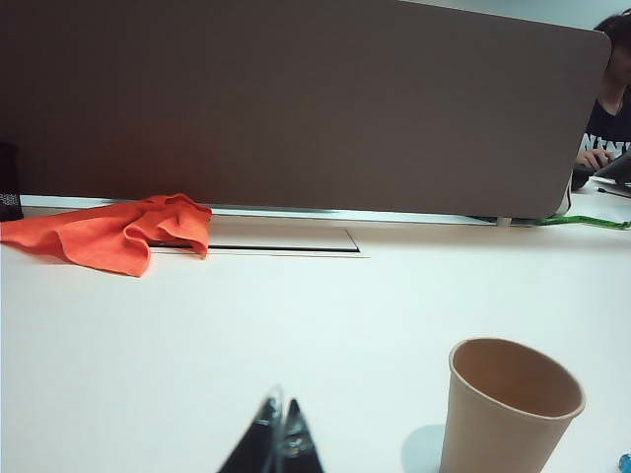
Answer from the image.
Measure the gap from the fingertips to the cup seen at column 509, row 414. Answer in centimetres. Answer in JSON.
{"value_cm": 19.0}
